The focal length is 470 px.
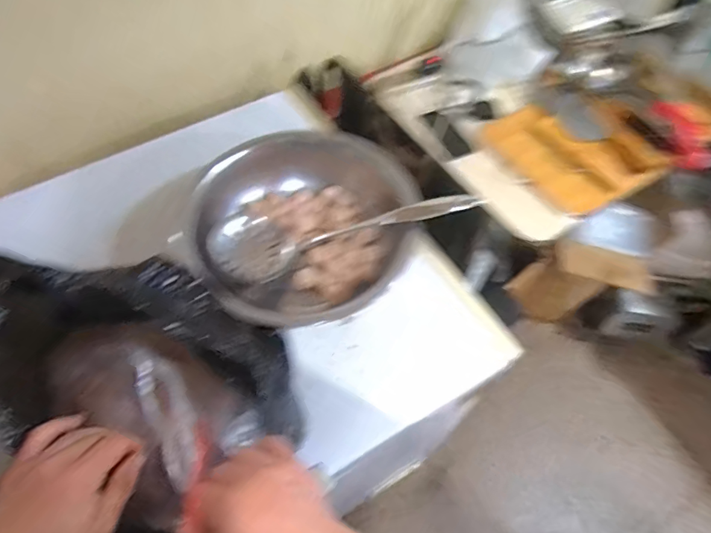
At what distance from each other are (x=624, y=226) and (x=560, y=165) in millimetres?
315

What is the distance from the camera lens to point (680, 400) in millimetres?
1600

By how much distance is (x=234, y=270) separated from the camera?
661 millimetres

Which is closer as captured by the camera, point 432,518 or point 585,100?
point 585,100

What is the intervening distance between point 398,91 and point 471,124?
0.656 feet

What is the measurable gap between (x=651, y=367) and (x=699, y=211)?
1.927ft

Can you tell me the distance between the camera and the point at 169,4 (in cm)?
87.5

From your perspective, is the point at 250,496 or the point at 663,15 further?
the point at 663,15

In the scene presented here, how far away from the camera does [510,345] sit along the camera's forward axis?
66.8cm

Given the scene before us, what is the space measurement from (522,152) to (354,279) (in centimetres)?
59.5

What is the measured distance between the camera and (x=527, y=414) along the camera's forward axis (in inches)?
61.87

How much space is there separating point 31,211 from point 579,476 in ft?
5.227

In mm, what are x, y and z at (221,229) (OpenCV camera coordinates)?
(-194, -53, 661)

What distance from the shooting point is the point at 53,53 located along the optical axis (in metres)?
0.796

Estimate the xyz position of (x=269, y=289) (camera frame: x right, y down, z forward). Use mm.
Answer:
(-129, 33, 688)

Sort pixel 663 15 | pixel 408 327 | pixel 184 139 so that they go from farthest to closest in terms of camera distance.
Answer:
1. pixel 663 15
2. pixel 184 139
3. pixel 408 327

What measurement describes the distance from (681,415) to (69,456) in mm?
1823

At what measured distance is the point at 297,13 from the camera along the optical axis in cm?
106.2

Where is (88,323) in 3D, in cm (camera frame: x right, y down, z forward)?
(-25.0, 5.2, 42.7)

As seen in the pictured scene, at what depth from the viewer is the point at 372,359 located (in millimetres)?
640

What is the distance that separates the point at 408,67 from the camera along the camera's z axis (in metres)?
1.158

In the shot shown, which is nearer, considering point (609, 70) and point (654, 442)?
point (609, 70)

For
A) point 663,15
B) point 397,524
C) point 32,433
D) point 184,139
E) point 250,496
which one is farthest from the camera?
point 397,524
